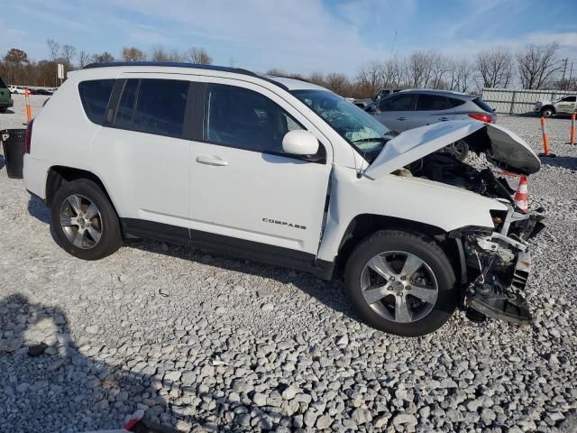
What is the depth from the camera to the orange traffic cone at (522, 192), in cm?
351.8
